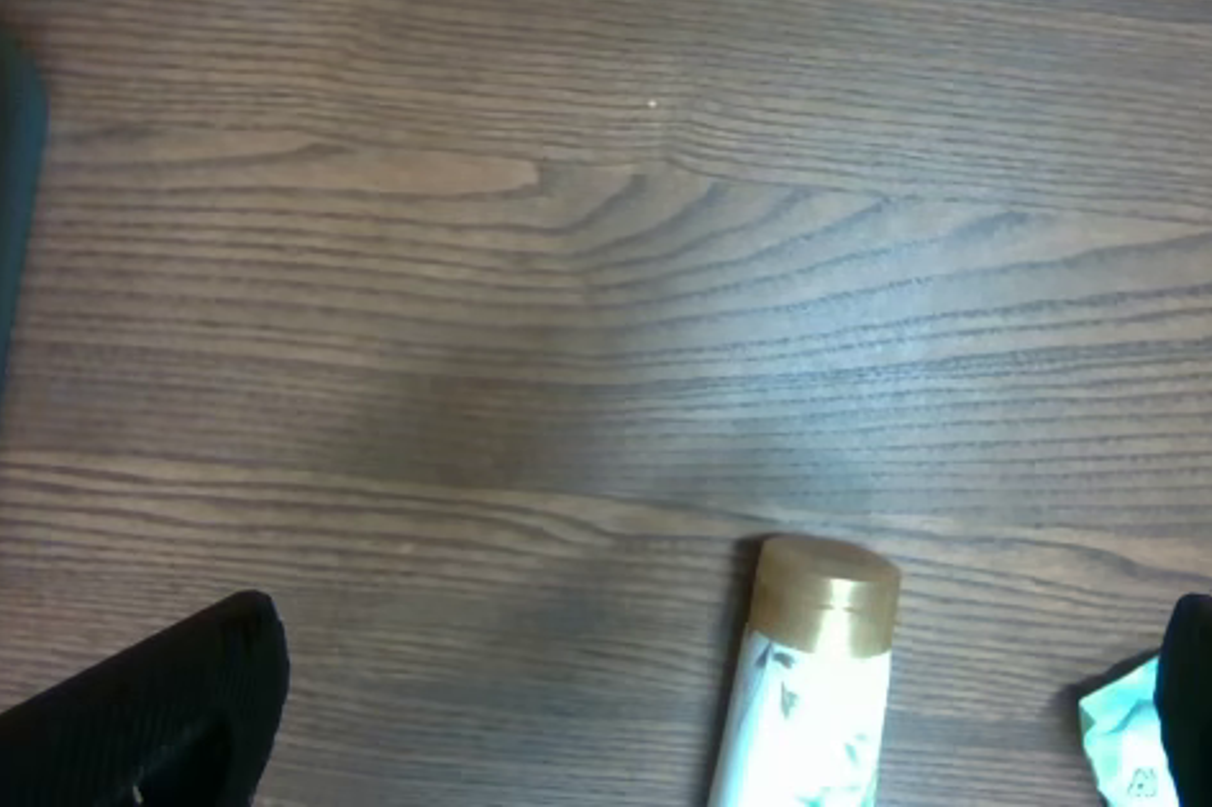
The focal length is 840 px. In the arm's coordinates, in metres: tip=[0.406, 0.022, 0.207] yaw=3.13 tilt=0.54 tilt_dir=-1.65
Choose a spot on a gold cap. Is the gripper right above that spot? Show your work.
Gold cap: at (823, 585)
Spot straight below the gripper: (682, 488)
Offset right in the image ≈ 0.043 m
Offset up in the image ≈ -0.026 m
Image right, in the arm's axes = (cos(yaw), sin(yaw)) = (cos(3.13), sin(3.13)) = (-1.000, 0.012)
Image up, in the arm's axes = (-sin(yaw), cos(yaw)) = (-0.012, -1.000)
Move = offset right × image right + offset up × image up = 0.043 × (-1.000, 0.012) + (-0.026) × (-0.012, -1.000) = (-0.043, 0.027) m
Goal = tip + move = (0.406, 0.022) + (-0.043, 0.027) = (0.363, 0.049) m
Distance to move = √((-0.043)² + 0.027²) = 0.051 m
Lined up (within 0.02 m)? 0.051 ≥ 0.02, so no
